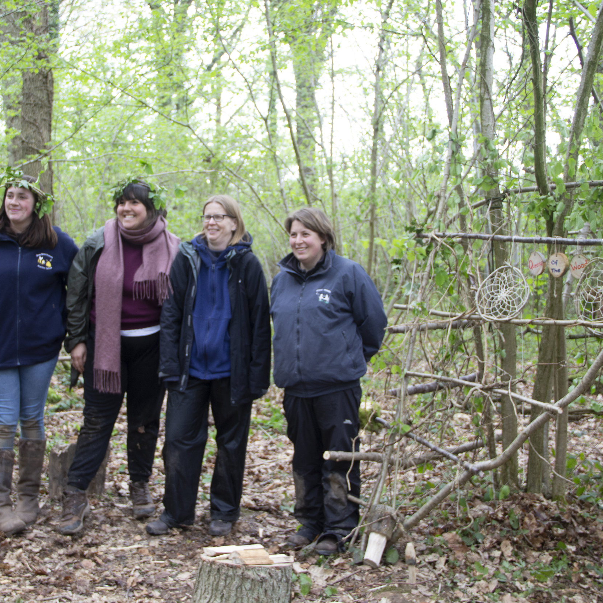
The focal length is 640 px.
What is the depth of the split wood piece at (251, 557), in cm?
273.0
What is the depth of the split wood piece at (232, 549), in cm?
280.9
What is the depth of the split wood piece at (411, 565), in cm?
336.3
